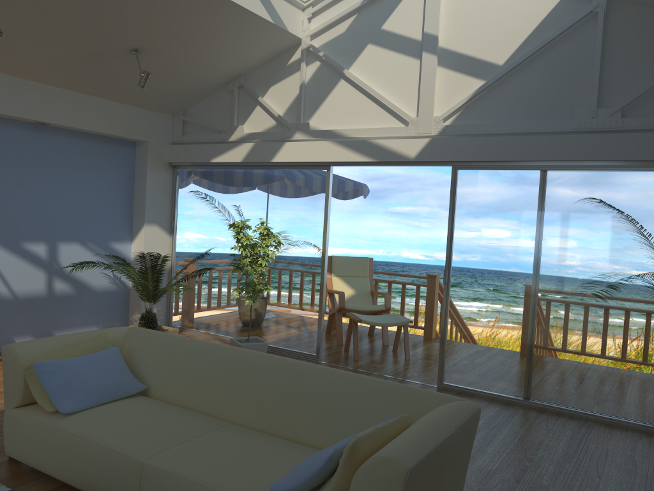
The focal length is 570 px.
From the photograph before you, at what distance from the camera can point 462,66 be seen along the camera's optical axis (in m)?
4.94

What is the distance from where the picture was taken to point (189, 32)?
16.9ft

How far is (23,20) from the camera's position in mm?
4401

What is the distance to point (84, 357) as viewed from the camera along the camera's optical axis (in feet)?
10.5

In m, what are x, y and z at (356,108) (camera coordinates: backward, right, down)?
(-5.49, 0.29, -1.33)

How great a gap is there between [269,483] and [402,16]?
14.3ft

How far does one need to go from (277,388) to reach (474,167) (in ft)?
9.27

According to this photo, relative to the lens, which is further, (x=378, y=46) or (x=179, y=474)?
(x=378, y=46)

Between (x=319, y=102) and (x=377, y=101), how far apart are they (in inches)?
25.8

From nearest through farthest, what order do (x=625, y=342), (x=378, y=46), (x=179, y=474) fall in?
1. (x=179, y=474)
2. (x=625, y=342)
3. (x=378, y=46)

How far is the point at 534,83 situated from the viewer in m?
4.63

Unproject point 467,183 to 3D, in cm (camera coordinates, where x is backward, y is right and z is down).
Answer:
(-490, 121, -53)

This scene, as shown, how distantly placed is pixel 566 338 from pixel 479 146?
171cm

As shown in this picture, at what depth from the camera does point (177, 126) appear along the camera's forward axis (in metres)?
6.68

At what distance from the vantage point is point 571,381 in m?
4.47

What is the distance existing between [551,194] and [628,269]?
0.80m

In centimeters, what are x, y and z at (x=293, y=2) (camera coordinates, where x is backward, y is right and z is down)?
(-557, -33, -239)

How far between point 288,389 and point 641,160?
10.3ft

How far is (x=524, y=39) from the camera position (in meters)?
4.67

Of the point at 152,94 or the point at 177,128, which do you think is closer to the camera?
the point at 152,94

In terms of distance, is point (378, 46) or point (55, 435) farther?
point (378, 46)

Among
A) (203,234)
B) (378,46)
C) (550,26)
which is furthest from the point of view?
(203,234)

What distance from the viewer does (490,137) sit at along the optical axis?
4726 millimetres
